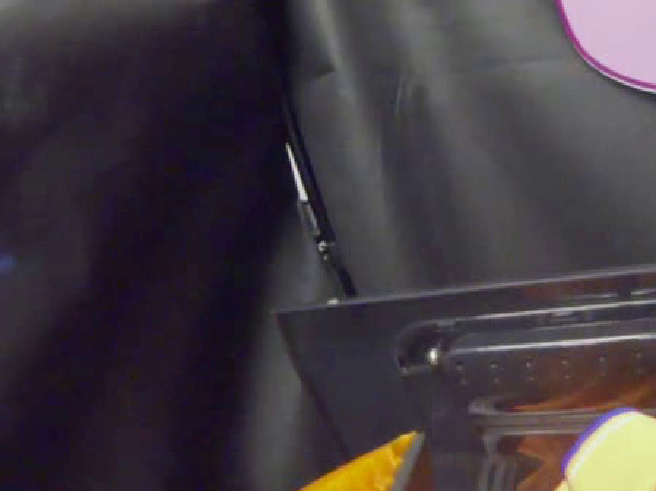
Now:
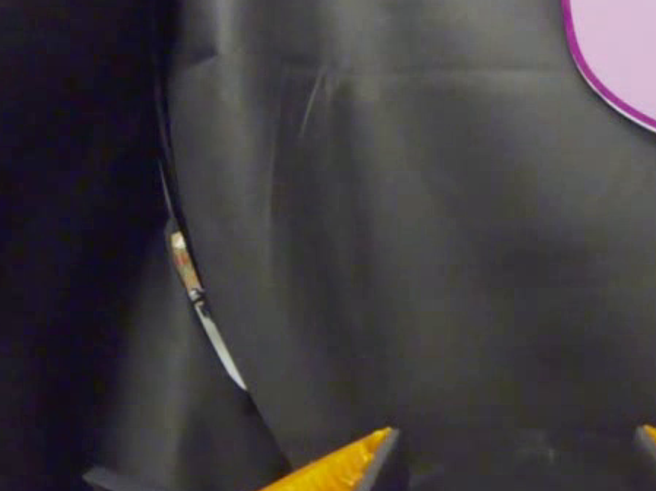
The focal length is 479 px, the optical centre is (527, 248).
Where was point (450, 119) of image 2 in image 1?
[498, 100]
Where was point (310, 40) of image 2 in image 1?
[391, 58]
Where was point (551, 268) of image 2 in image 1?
[588, 199]
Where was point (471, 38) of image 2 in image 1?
[502, 44]
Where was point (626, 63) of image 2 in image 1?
[611, 45]
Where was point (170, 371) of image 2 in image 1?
[305, 301]
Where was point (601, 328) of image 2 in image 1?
[634, 244]
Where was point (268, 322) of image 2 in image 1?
[382, 258]
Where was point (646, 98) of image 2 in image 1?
[631, 67]
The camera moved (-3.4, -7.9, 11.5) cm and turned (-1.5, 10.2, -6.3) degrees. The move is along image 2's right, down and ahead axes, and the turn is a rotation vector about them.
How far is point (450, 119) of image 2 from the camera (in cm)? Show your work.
Match in image 1: (498, 100)
Lens distortion: too large to triangulate
Depth ≈ 30.1 cm
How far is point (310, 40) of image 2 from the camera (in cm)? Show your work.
Match in image 1: (391, 58)
Lens distortion: too large to triangulate
Depth ≈ 25.6 cm
